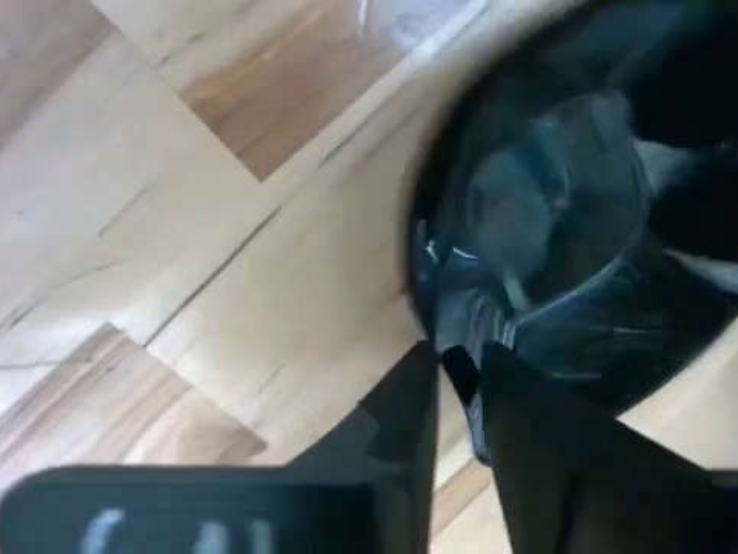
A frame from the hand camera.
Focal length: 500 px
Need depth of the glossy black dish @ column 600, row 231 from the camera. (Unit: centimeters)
11.6cm.
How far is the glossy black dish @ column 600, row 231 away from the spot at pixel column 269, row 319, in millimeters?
81mm.
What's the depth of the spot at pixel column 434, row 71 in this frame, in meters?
0.107m.
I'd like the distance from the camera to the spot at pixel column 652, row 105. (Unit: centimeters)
11.0cm.
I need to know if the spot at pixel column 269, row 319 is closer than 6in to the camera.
Yes.
